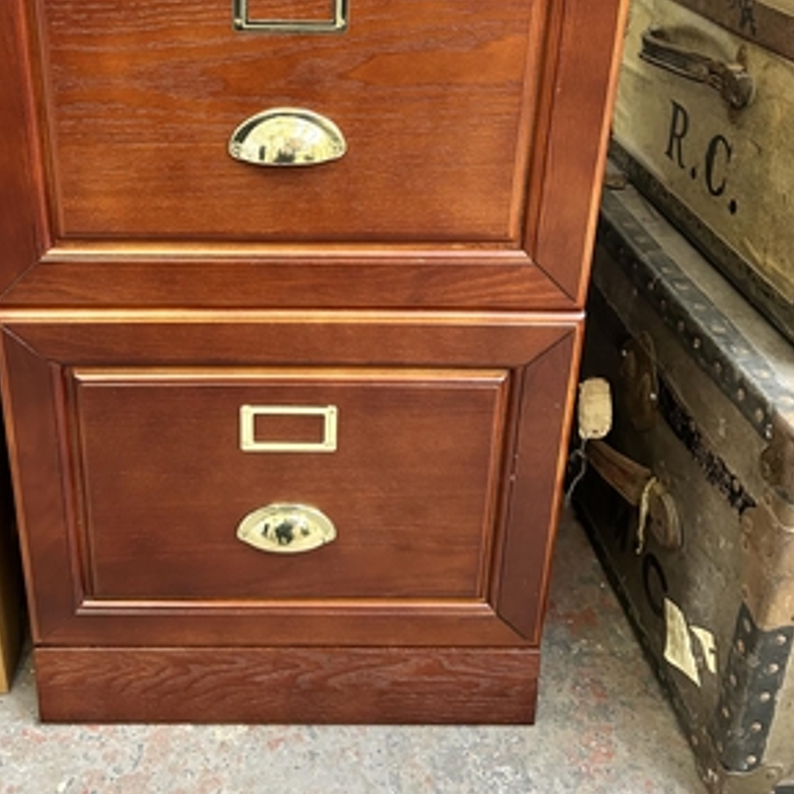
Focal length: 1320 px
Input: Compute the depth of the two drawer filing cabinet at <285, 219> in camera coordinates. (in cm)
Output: 100.0 cm
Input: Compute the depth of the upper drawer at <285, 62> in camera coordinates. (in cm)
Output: 94.9 cm
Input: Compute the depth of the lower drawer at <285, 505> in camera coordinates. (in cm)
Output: 110.4 cm
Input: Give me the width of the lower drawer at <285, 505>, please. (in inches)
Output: 17.2 in
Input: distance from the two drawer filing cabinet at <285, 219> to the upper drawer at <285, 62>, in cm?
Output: 12.3 cm
